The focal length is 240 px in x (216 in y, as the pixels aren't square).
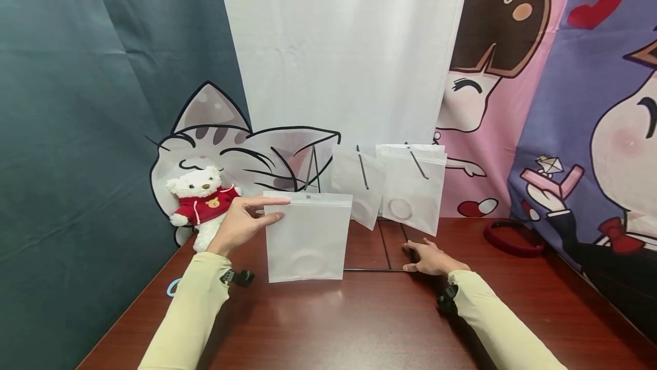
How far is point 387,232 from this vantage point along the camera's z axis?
70.9 centimetres

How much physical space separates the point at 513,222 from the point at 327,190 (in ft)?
1.87

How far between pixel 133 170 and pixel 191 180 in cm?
14.1

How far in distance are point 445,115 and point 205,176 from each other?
0.68m

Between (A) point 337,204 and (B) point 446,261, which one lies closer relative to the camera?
(A) point 337,204

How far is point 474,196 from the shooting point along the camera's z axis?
0.73m

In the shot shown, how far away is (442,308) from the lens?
1.556 ft

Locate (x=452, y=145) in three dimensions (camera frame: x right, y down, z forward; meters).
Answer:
(0.337, -0.122, 0.655)

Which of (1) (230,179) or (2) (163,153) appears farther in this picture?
(1) (230,179)

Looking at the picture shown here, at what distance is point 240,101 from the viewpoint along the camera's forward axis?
622 mm

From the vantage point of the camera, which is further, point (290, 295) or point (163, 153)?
point (163, 153)

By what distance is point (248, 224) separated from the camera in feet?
1.29

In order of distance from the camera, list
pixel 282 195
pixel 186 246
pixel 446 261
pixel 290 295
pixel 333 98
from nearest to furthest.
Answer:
1. pixel 282 195
2. pixel 446 261
3. pixel 290 295
4. pixel 333 98
5. pixel 186 246

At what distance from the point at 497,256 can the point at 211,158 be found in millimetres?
845

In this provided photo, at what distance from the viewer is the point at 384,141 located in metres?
0.63

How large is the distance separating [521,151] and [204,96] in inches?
32.76

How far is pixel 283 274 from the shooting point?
1.691 feet

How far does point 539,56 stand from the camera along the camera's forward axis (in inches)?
20.31

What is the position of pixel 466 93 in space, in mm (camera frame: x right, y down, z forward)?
(333, -249, 581)

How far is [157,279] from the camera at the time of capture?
57.3 centimetres

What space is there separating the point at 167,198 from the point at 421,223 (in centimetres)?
68.4

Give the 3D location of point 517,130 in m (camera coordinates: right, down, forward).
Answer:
(0.466, -0.152, 0.595)

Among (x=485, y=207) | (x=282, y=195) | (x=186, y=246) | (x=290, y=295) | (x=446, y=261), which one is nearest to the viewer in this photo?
(x=282, y=195)
